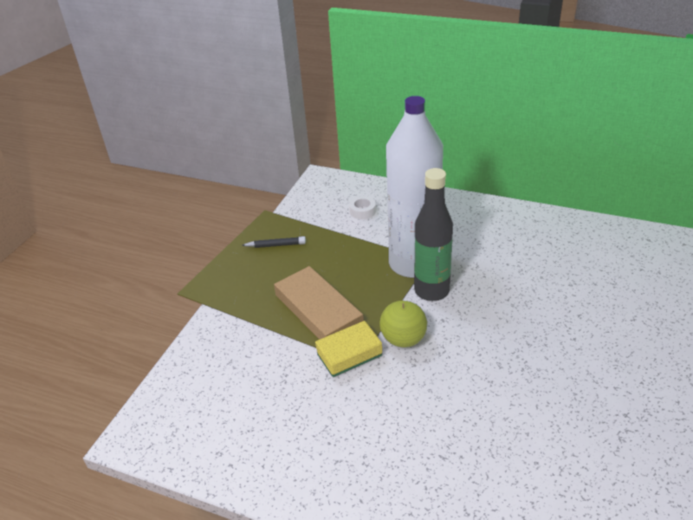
- quick q: the box at 317,303 farther from cam than the spot at pixel 140,50? (yes/no)
- no
- what is distance between the box at 317,303 and the bottle at 433,241
- Somewhere around 8.4 in.
- Give me the direct distance from the spot at pixel 348,55 to the marker at 276,242.
- They're about 19.2 in apart.
- Quick one: depth of the marker at 276,242?
- 49.4 in or so.
- dist the spot at pixel 367,335 to the spot at pixel 140,50?
- Around 65.9 in.
